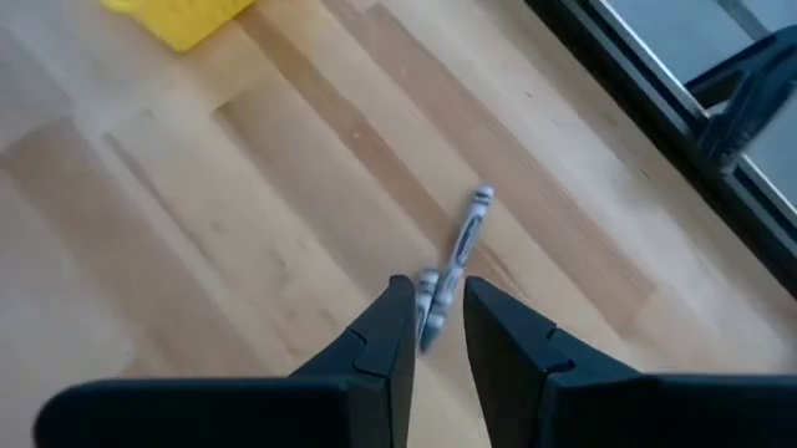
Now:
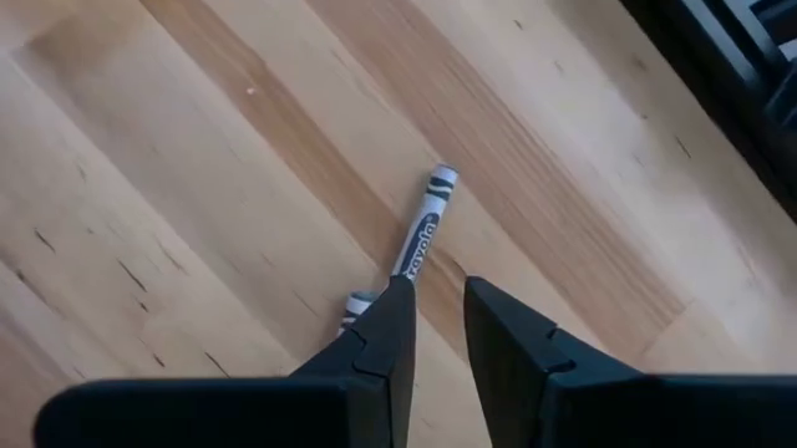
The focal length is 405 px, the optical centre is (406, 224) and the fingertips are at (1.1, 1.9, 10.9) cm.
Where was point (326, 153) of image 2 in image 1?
[404, 175]
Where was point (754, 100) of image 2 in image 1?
[689, 143]
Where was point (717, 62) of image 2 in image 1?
[659, 117]
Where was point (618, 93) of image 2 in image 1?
[599, 139]
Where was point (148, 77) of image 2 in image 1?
[291, 127]
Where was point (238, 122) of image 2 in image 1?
[348, 155]
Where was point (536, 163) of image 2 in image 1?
[545, 184]
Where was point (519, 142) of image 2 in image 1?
[533, 170]
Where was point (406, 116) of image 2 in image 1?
[457, 151]
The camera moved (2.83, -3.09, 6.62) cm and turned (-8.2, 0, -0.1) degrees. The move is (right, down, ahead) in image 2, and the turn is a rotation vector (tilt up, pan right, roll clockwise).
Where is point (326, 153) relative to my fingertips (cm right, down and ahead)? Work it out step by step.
In image 1: (404, 175)
Lens distortion: small
Corrected for the turn = (404, 175) rotated by (8.2, 0, 0.1) degrees = (404, 115)
Shift in x = 404 - 326 = 78 px
Pixels from centre = 404 - 406 = -2 px
Depth = (focal length * move right - pixels from centre * move ahead) / shift = (405 * 2.83 - (-2) * 6.62) / 78 = (1146.15 - (-13.24)) / 78 = 1159.39 / 78 = 14.9 cm
Right of the camera = (x - centre x) * depth / focal length = (326 - 406) * 14.9 / 405 = -2.9 cm
Down from the camera = (y - centre y) * depth / focal length = (153 - 224) * 14.9 / 405 = -2.6 cm
Offset = (right, down, depth) - fingertips = (-2.9, -2.6, 14.9) - (1.1, 1.9, 10.9) = (-4.0, -4.5, 4.0) cm
Between the fingers? no
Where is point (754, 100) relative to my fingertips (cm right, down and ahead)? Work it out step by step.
In image 1: (689, 143)
Lens distortion: small
Corrected for the turn = (689, 143) rotated by (8.2, 0, 0.1) degrees = (701, 81)
Shift in x = 701 - 754 = -53 px
Pixels from centre = 701 - 406 = 295 px
Depth = (focal length * move right - pixels from centre * move ahead) / shift = (405 * 2.83 - 295 * 6.62) / (-53) = (1146.15 - 1952.9) / (-53) = -806.75 / (-53) = 15.2 cm
Right of the camera = (x - centre x) * depth / focal length = (754 - 406) * 15.2 / 405 = 13.1 cm
Down from the camera = (y - centre y) * depth / focal length = (100 - 224) * 15.2 / 405 = -4.7 cm
Offset = (right, down, depth) - fingertips = (13.1, -4.7, 15.2) - (1.1, 1.9, 10.9) = (12.0, -6.6, 4.3) cm
Between the fingers? no
